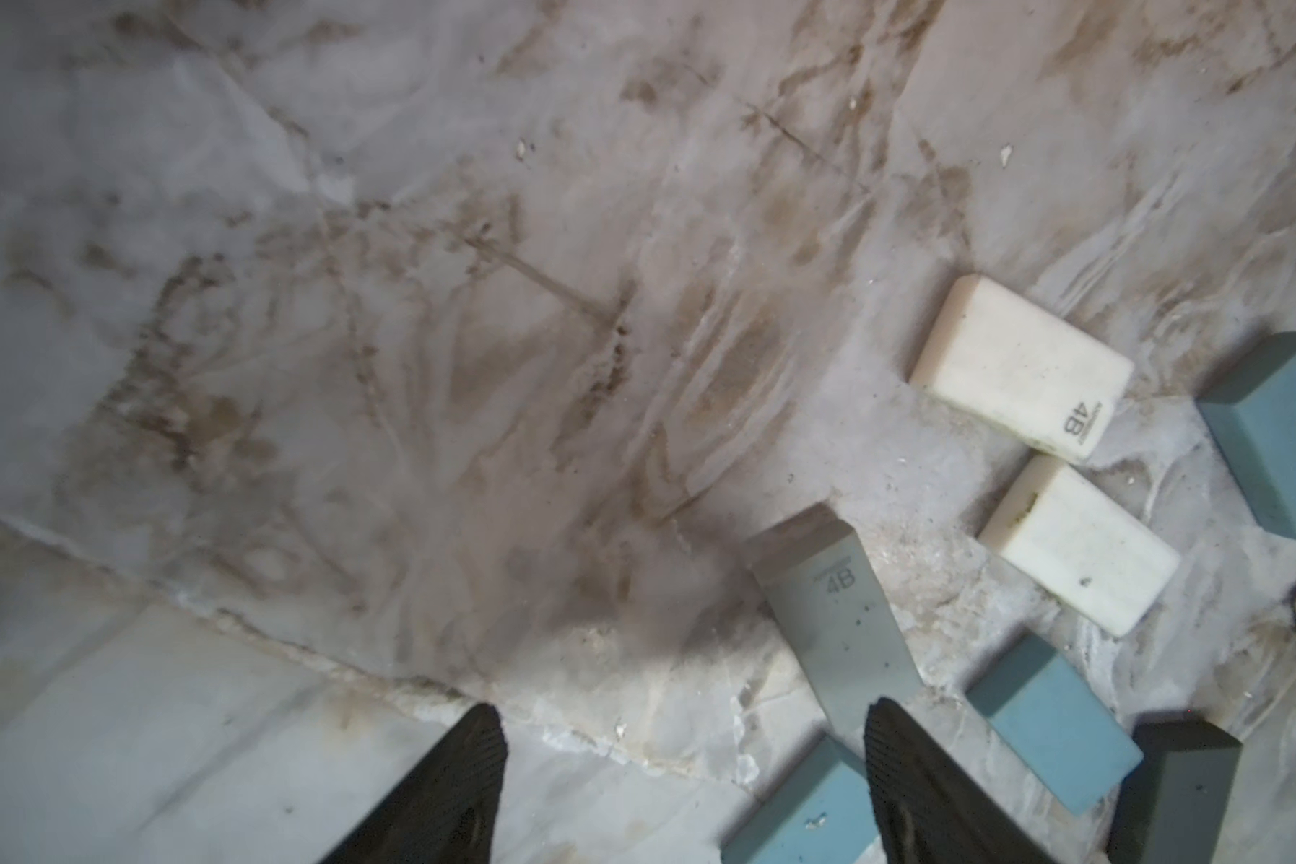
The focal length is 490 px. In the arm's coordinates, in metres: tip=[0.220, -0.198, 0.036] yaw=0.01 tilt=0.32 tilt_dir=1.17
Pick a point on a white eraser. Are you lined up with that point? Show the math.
White eraser: pixel (1008, 362)
Where the gripper would land: (672, 648)
Gap right in the picture ≈ 0.072 m
Gap up in the picture ≈ 0.065 m
Picture right, in the arm's axes = (cos(yaw), sin(yaw)) = (cos(0.01), sin(0.01)) = (1.000, 0.010)
Picture up, in the arm's axes = (-sin(yaw), cos(yaw)) = (-0.010, 1.000)
Move = gap right × picture right + gap up × picture up = 0.072 × (1.000, 0.010) + 0.065 × (-0.010, 1.000) = (0.071, 0.066) m
Goal = tip + move = (0.220, -0.198) + (0.071, 0.066) = (0.291, -0.132) m
Distance to move = √(0.071² + 0.066²) = 0.097 m
Lined up (within 0.02 m)? 0.097 ≥ 0.02, so no
